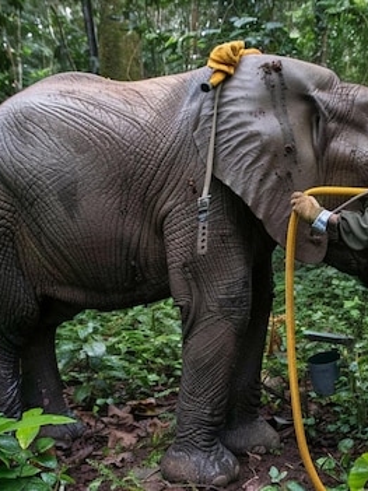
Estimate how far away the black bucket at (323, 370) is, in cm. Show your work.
Endpoints: (324, 351), (324, 397)
True size ≈ 27.6 cm
Apparent size = 397 - 351 = 46 px
Focal length ≈ 570 px
Distance from the camera = focal length × true size / apparent size = 570 × 27.6 / 46 = 342.0 cm
